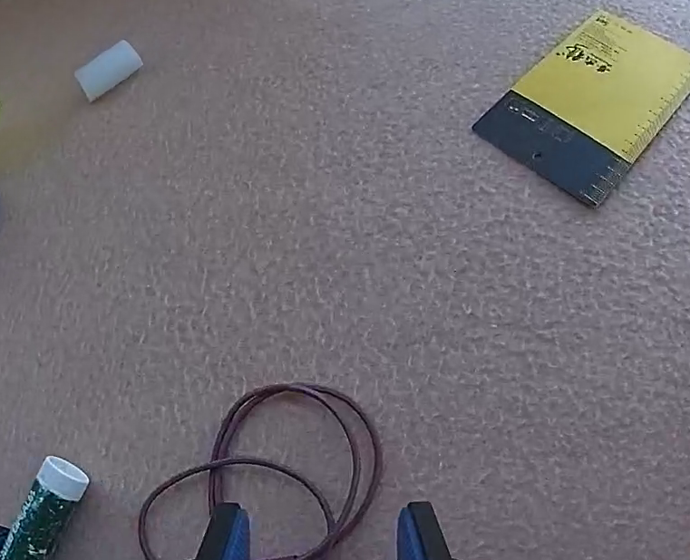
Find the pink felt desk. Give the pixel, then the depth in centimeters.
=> column 410, row 307, 16 cm
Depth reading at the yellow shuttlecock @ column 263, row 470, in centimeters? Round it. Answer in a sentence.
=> I can't see the yellow shuttlecock here.
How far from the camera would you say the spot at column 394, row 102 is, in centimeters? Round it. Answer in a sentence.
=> I'd say 19 cm.
